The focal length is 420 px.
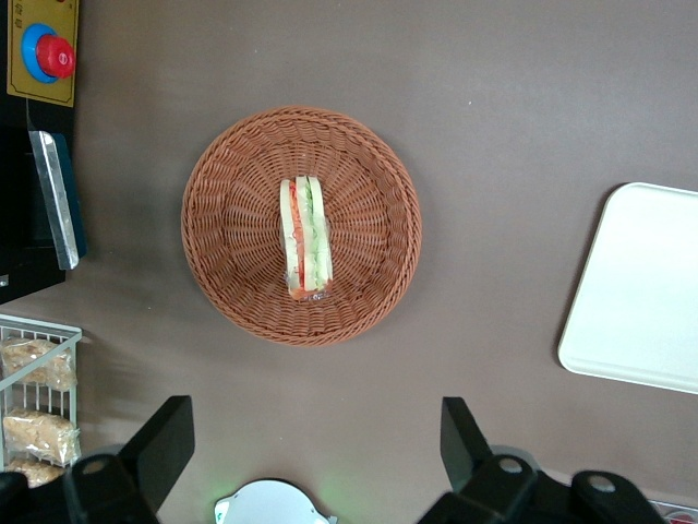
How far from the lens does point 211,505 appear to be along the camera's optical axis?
69.6 cm

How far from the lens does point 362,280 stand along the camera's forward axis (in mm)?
561

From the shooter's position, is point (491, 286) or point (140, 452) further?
point (491, 286)

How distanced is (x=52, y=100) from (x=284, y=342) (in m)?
0.394

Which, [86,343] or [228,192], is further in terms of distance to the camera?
[86,343]

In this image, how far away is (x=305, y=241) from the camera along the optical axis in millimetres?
469

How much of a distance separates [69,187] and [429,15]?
477mm

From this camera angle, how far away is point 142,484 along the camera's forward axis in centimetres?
11.3

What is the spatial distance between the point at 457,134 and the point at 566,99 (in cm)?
13.3

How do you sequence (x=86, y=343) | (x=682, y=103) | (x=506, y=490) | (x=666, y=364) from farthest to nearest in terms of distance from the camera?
(x=86, y=343), (x=666, y=364), (x=682, y=103), (x=506, y=490)

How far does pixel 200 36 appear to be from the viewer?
508 millimetres

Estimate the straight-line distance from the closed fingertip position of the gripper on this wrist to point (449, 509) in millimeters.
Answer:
87

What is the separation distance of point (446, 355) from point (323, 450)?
24.5 centimetres

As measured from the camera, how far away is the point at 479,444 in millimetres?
115

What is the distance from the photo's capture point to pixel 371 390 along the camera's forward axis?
62.2cm

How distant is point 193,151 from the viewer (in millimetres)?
545

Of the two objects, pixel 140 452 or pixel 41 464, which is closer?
pixel 140 452

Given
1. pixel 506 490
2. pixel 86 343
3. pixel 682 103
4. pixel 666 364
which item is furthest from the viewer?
pixel 86 343

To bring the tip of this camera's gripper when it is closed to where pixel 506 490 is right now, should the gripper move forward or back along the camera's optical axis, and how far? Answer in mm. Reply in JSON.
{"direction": "back", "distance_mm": 69}

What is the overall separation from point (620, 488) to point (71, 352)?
0.697 meters

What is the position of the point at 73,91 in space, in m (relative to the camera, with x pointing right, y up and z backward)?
(-0.345, 0.219, -0.521)

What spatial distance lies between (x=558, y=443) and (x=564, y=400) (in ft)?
0.243

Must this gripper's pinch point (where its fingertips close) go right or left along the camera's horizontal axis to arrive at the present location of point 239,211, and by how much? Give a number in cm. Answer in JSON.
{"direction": "left", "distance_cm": 13.4}

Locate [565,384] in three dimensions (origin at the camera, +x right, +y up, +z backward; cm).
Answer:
(30.5, -16.7, -60.0)

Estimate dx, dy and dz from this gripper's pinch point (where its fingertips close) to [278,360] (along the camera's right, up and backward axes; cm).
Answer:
(-9.5, -8.3, -45.4)

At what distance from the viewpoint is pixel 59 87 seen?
0.495 metres

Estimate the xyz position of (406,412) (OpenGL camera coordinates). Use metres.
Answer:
(0.081, -0.214, -0.628)
